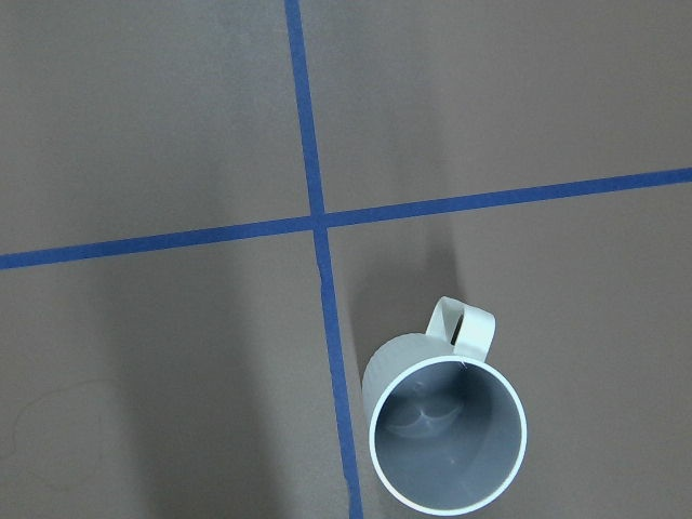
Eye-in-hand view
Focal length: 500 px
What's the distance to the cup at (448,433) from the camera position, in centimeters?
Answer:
Maybe 34 centimeters.
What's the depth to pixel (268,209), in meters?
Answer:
0.35 meters.
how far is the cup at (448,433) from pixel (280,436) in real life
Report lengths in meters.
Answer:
Straight line: 0.12 meters.
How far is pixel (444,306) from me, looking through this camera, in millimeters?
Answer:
334 millimeters, roughly.
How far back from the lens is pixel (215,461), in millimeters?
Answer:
Approximately 350 millimeters.
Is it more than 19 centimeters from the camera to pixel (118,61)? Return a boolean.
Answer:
True
